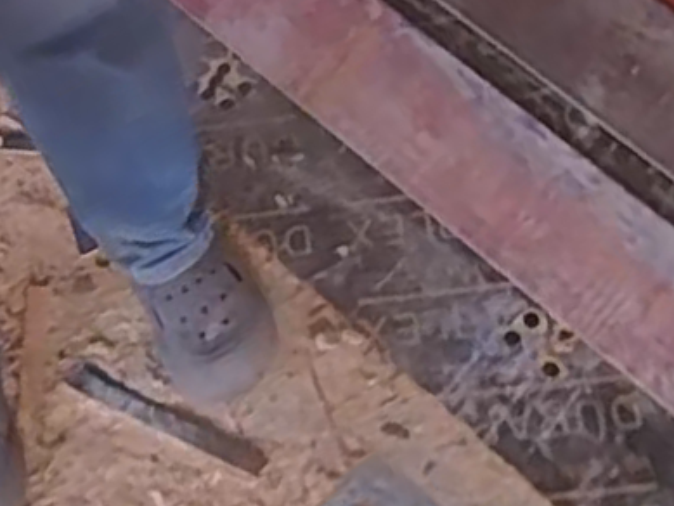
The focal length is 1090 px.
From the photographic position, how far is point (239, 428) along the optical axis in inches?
47.41

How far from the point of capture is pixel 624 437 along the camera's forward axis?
1176mm

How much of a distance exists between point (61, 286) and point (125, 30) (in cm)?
47.9

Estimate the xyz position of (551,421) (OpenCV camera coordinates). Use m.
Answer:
(0.225, 0.175, 1.188)

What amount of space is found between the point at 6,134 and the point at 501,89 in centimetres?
59.6

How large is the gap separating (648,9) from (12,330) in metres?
0.812

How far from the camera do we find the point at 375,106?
4.083 ft

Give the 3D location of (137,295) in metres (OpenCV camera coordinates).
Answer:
(-0.226, 0.046, 1.229)

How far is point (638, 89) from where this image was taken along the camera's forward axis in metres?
1.236

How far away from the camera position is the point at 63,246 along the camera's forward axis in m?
1.265

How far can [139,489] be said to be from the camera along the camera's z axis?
46.56 inches

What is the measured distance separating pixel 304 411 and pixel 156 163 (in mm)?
359

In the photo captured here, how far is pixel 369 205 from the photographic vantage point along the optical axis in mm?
1247

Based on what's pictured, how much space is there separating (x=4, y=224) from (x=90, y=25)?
52.0cm

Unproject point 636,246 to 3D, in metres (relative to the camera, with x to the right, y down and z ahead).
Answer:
(0.322, -0.009, 1.199)

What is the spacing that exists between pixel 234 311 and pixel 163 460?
0.586 feet

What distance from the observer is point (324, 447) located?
1.192 metres

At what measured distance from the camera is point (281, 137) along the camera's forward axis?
127.0 centimetres
